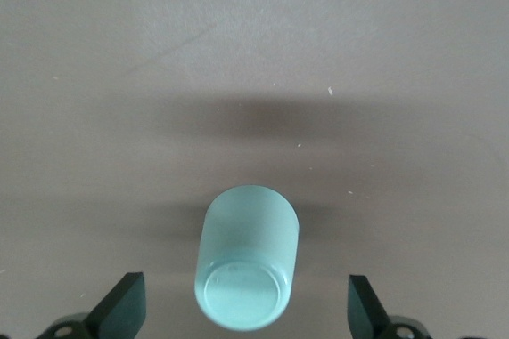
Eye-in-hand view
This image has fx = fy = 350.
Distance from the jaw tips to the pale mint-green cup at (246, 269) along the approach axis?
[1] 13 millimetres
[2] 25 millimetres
2
